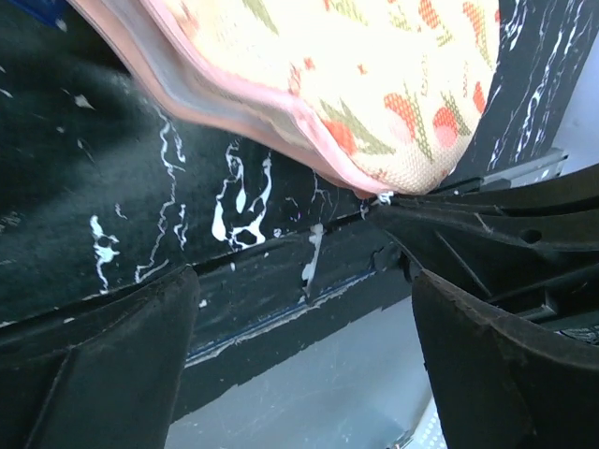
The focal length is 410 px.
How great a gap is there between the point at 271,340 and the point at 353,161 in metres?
0.196

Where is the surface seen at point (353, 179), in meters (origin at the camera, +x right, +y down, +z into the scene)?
(0.024, -0.020, 0.181)

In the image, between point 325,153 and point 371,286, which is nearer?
point 325,153

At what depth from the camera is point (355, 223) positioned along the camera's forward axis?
330 mm

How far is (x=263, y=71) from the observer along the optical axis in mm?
137

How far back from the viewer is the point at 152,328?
0.109 metres

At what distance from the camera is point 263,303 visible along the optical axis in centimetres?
30.0

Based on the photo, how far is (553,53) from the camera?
1.421ft

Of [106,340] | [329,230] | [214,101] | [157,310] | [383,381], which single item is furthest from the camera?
[383,381]

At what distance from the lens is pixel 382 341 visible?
472mm

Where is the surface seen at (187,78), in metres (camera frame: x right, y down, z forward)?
(-0.036, -0.047, 0.132)

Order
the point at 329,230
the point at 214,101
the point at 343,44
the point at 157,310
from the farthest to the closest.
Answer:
the point at 329,230
the point at 343,44
the point at 214,101
the point at 157,310

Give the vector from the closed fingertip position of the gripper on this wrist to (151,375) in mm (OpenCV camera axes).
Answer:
(-41, 21, -41)

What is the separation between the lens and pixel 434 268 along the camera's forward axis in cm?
22.5

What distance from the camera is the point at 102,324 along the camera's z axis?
0.093 meters

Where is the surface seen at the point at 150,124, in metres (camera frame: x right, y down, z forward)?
(-0.069, -0.046, 0.188)

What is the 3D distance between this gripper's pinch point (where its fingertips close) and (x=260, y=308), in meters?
0.160

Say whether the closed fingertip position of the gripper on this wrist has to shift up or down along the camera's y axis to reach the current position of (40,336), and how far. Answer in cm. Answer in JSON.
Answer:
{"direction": "down", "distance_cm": 3.5}

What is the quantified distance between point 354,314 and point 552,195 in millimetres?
239

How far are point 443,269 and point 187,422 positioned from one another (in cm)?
21.8

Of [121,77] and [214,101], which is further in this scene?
[121,77]

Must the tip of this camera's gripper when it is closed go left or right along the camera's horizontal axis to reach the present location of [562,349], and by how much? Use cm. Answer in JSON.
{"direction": "right", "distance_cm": 4.9}

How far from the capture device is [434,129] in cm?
21.5

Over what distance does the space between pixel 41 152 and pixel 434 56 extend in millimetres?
184

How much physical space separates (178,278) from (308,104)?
0.078m

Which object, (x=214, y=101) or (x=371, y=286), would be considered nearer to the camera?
(x=214, y=101)
